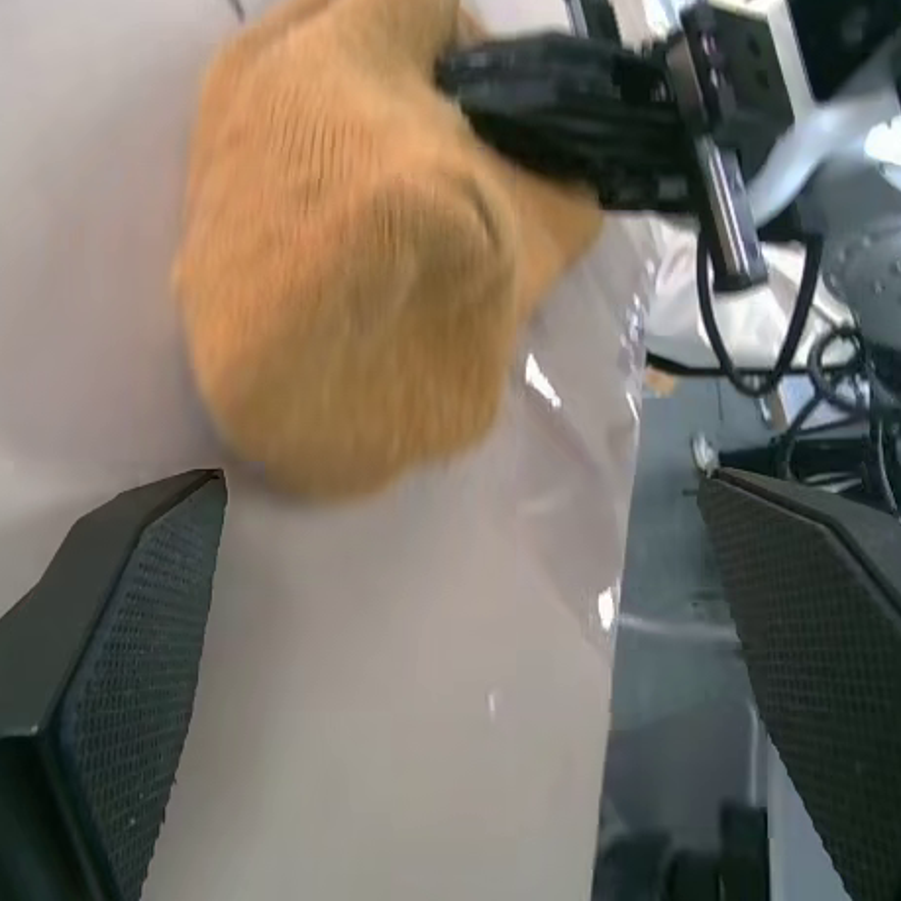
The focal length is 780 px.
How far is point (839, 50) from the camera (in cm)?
18.6
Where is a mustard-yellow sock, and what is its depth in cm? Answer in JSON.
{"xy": [366, 262], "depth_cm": 9.4}
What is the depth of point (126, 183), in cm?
11.1
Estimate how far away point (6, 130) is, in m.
0.100
